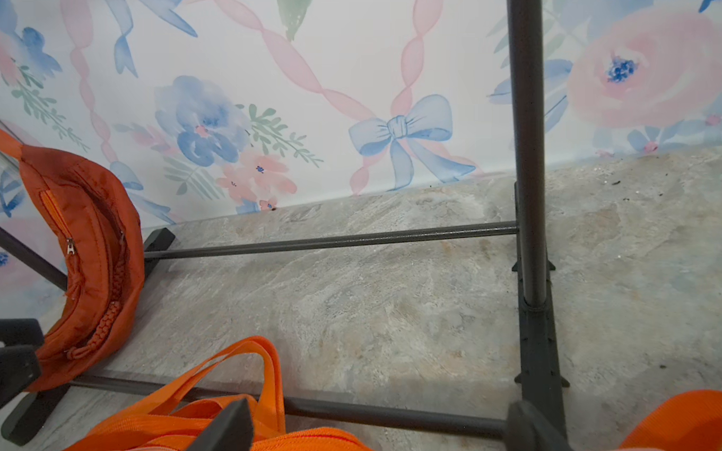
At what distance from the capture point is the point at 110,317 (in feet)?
1.601

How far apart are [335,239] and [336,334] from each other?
0.375 feet

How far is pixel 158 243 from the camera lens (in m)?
0.625

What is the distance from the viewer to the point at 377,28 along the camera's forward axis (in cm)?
39.9

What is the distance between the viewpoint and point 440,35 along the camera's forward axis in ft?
1.267

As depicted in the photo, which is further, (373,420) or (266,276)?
(266,276)

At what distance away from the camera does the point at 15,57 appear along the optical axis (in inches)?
21.65

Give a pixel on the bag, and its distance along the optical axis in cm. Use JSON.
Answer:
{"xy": [84, 259], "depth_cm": 48.6}

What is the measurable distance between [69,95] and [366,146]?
467 mm

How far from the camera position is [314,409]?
314 mm

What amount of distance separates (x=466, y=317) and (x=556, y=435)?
26.9 centimetres

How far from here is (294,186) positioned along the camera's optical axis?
1.917 feet

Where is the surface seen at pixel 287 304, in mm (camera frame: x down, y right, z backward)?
(87, -87, -435)

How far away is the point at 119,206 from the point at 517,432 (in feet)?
1.847

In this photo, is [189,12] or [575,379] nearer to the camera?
[575,379]

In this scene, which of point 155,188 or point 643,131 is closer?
point 643,131

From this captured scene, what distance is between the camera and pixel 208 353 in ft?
1.408

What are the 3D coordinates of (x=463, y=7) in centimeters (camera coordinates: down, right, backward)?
(-21.4, 10.8, -36.3)
